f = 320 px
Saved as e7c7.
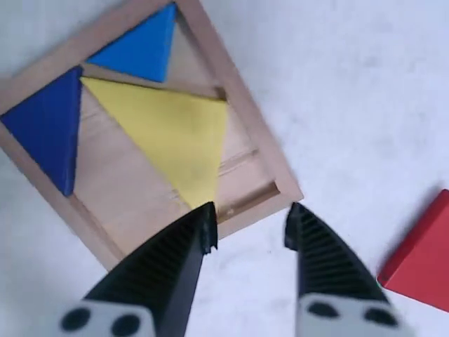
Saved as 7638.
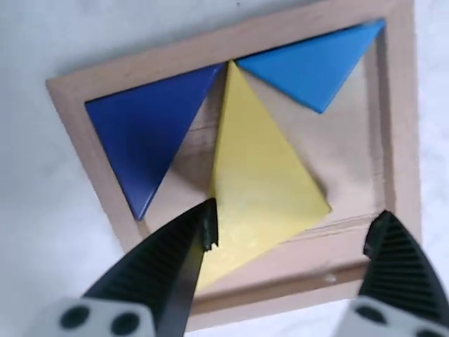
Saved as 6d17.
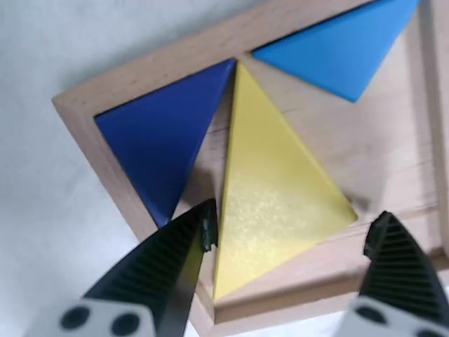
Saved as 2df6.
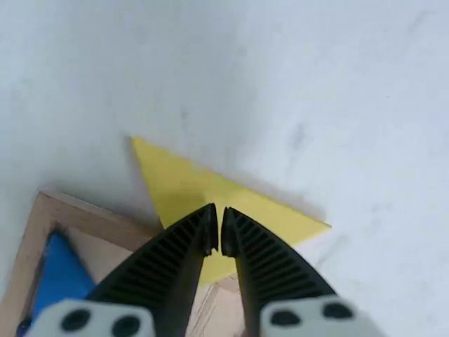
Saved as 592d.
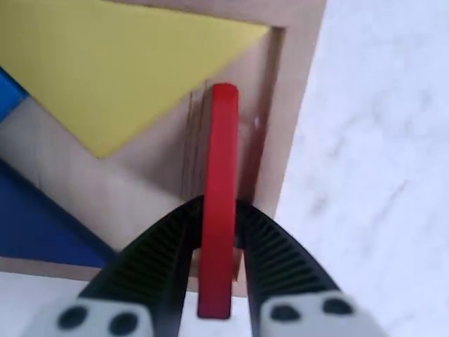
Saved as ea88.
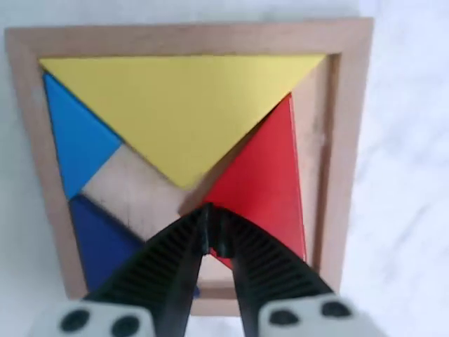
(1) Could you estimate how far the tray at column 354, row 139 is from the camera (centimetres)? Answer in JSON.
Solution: {"answer_cm": 11.4}
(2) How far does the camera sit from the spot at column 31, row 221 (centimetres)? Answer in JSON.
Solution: {"answer_cm": 14.2}
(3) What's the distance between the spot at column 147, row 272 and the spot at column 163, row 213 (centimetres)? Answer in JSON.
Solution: {"answer_cm": 4.7}
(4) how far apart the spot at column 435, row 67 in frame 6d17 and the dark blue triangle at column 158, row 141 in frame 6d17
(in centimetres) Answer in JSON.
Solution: {"answer_cm": 9.4}
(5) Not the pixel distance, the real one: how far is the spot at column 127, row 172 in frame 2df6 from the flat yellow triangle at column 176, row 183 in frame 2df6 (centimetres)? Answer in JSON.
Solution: {"answer_cm": 2.4}
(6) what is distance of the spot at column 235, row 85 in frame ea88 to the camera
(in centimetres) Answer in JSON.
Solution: {"answer_cm": 11.2}
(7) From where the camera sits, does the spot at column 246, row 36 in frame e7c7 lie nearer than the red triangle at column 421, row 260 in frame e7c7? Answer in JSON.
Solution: {"answer": true}
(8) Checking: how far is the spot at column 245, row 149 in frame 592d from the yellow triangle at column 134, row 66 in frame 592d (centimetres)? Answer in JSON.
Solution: {"answer_cm": 4.5}
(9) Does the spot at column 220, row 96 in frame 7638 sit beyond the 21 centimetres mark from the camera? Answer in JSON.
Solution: {"answer": false}
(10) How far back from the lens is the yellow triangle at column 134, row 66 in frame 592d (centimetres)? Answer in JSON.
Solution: {"answer_cm": 9.8}
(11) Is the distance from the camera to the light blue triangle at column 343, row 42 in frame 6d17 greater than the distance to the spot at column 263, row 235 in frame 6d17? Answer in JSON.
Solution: {"answer": false}
